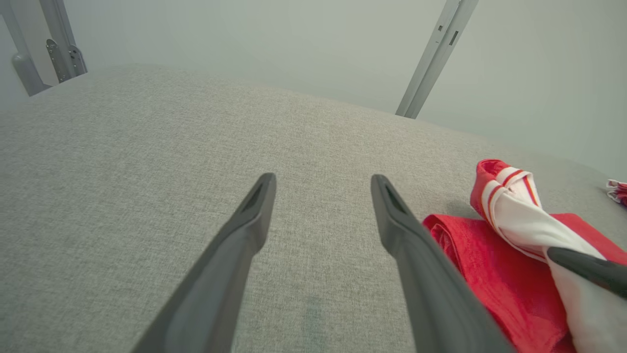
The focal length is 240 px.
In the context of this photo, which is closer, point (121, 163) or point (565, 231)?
point (565, 231)

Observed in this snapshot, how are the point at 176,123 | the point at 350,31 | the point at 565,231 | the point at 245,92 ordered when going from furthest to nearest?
the point at 350,31, the point at 245,92, the point at 176,123, the point at 565,231

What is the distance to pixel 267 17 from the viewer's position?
599 mm

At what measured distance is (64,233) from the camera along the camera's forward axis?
0.15 metres

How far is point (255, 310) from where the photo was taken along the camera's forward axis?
14.6 cm

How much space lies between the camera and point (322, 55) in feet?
2.12

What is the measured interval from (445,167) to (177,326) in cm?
32.4

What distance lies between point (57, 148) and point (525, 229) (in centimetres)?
39.1

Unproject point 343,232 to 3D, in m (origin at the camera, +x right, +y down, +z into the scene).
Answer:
(0.025, 0.052, 0.197)

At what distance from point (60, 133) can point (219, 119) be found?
149 millimetres

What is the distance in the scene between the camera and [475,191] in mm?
209

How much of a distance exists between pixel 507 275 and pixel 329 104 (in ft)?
1.02

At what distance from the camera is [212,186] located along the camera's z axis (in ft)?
0.67

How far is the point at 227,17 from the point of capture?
0.60 meters

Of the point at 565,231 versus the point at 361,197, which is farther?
the point at 361,197

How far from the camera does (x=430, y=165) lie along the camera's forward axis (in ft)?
0.99

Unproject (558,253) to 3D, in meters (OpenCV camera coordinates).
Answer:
(0.160, 0.055, 0.148)

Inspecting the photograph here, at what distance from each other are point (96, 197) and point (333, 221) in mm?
186

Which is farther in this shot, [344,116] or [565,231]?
[344,116]

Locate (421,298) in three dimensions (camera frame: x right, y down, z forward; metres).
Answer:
(0.028, 0.034, 0.061)

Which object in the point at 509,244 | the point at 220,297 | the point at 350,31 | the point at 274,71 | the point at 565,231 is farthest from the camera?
the point at 274,71

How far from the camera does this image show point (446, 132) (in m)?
0.41

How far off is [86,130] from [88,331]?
0.20 m
